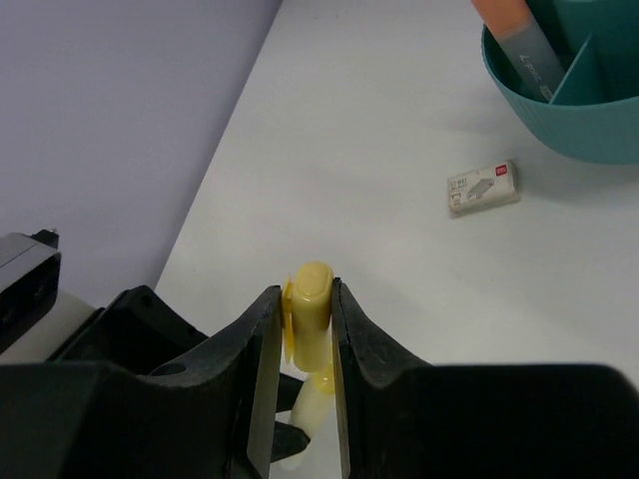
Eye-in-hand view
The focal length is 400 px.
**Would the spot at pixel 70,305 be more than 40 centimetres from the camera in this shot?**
nope

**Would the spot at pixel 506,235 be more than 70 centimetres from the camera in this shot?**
nope

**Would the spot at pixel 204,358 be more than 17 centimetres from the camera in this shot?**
nope

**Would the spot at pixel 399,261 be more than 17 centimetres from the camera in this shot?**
yep

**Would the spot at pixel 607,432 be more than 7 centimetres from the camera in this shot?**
nope

